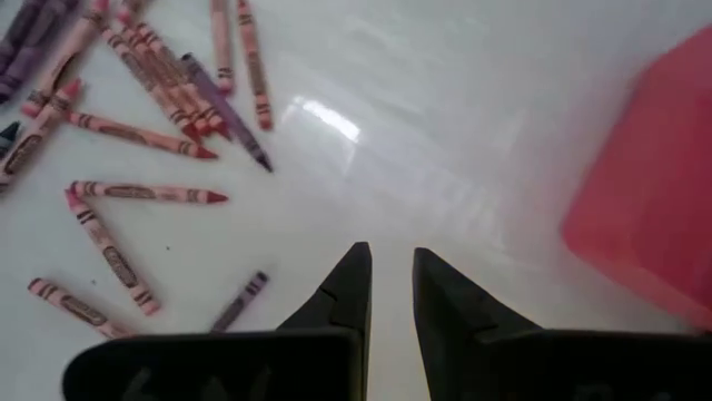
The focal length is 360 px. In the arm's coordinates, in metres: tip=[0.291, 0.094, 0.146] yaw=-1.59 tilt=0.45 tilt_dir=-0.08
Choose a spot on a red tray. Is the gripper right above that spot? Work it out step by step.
Red tray: at (656, 212)
Going straight down, the gripper lands at: (370, 247)
Gap right in the image ≈ 0.191 m
Gap up in the image ≈ 0.025 m
Image right, in the arm's axes = (cos(yaw), sin(yaw)) = (cos(-1.59), sin(-1.59)) = (-0.019, -1.000)
Image up, in the arm's axes = (-sin(yaw), cos(yaw)) = (1.000, -0.019)
Move = gap right × image right + gap up × image up = 0.191 × (-0.019, -1.000) + 0.025 × (1.000, -0.019) = (0.021, -0.191) m
Goal = tip + move = (0.291, 0.094) + (0.021, -0.191) = (0.312, -0.097) m
Length of the move = √(0.021² + (-0.191)²) = 0.192 m
Lined up (within 0.02 m)? 0.192 ≥ 0.02, so no
